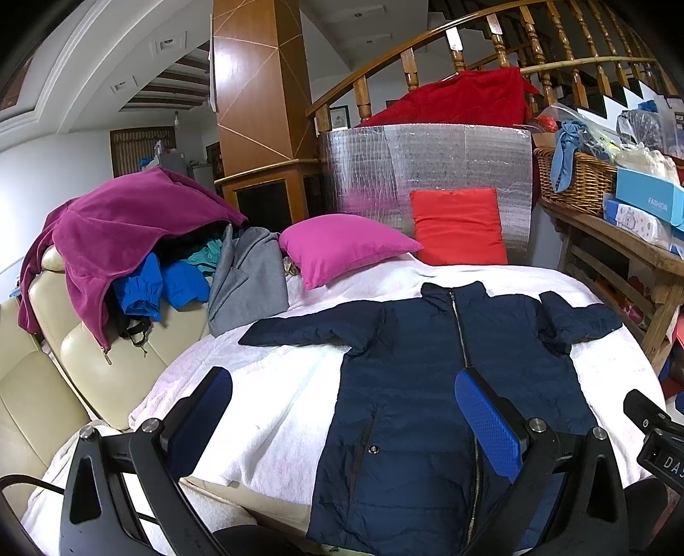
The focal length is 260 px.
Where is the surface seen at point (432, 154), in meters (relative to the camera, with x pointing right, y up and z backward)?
(0.410, 0.631, -1.015)

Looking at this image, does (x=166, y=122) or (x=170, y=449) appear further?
(x=166, y=122)

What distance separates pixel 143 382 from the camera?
48.2 cm

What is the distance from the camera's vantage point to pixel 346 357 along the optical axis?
526 mm

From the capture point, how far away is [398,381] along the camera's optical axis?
44.4 centimetres

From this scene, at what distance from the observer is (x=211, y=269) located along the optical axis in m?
0.78

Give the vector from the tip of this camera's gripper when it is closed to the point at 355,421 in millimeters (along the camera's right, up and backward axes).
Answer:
(23, -166, -248)

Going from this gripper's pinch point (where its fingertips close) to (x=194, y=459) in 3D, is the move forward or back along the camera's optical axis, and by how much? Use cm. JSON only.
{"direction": "back", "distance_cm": 6.2}

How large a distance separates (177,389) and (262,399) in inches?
9.13

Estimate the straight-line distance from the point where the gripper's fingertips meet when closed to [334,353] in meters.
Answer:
0.44

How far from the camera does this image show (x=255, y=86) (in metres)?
0.85

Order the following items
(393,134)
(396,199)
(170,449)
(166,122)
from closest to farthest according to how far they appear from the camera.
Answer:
(170,449)
(393,134)
(396,199)
(166,122)

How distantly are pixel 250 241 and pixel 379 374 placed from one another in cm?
69.1

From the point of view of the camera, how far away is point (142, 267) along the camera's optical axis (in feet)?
1.66

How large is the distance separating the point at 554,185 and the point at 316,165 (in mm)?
1036

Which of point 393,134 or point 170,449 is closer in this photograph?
point 170,449

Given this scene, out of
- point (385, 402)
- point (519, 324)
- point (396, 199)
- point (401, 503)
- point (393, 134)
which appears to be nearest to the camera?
point (401, 503)

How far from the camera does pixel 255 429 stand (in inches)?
15.65

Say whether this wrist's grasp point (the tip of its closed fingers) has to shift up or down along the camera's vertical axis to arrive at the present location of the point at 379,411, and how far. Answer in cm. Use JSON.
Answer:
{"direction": "down", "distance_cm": 15.2}

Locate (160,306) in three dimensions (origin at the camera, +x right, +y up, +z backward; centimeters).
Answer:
(-48.6, -3.4, -58.1)

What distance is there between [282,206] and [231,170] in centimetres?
32.6

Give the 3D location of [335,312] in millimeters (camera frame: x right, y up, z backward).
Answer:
(-15, -43, -597)

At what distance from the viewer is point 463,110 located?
2.867ft

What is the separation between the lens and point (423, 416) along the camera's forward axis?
0.36m

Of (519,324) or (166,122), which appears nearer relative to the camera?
(519,324)

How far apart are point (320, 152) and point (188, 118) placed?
195.96 inches

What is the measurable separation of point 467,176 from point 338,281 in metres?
0.79
